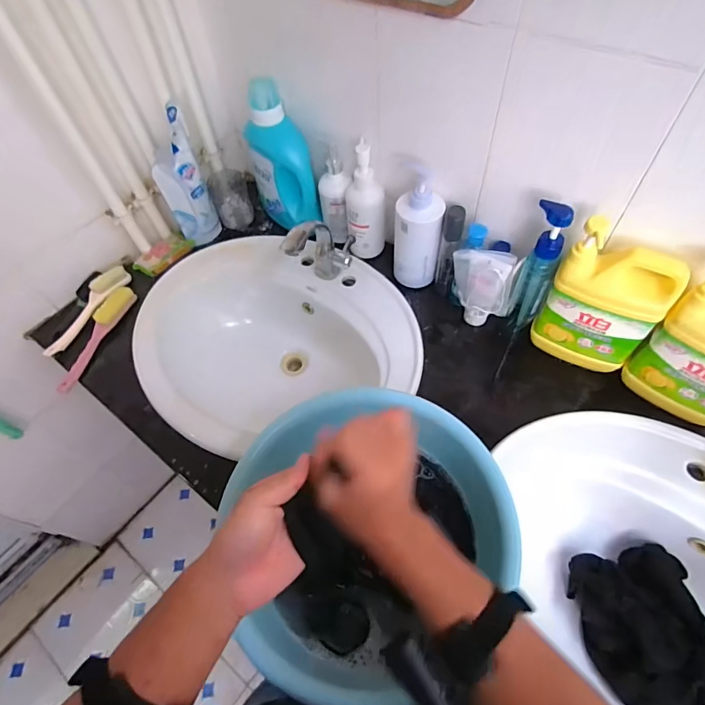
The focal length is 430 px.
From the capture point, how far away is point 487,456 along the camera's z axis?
0.52 metres

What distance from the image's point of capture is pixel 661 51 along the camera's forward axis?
441 mm

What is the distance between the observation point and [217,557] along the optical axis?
1.066ft

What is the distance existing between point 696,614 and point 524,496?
0.831ft

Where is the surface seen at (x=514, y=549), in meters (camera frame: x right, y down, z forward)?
(0.174, 0.212, 0.465)

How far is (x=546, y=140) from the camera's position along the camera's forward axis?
574 millimetres

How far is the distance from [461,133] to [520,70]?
0.415 ft

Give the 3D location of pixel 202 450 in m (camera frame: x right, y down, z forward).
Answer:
(-0.238, 0.156, 0.686)

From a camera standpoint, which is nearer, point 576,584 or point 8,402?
point 576,584

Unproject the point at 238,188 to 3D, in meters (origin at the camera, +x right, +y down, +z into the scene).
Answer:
(-0.239, -0.344, 0.906)

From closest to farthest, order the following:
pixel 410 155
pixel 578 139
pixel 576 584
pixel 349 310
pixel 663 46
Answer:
pixel 663 46, pixel 578 139, pixel 576 584, pixel 410 155, pixel 349 310

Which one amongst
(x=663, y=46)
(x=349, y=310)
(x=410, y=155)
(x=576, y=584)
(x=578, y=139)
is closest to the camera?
(x=663, y=46)

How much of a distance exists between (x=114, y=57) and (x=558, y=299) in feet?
2.61

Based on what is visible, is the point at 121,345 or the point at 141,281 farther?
the point at 141,281

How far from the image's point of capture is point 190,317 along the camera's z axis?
0.82 metres

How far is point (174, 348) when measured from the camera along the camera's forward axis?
79.4 cm

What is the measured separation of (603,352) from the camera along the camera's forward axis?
2.174 feet

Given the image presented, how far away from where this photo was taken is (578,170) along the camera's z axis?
577 millimetres

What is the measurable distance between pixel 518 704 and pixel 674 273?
0.51 m

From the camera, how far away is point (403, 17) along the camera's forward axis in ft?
1.86

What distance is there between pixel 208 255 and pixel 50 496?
79.2 centimetres

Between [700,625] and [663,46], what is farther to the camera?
[700,625]

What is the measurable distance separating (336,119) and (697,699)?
97.4 cm
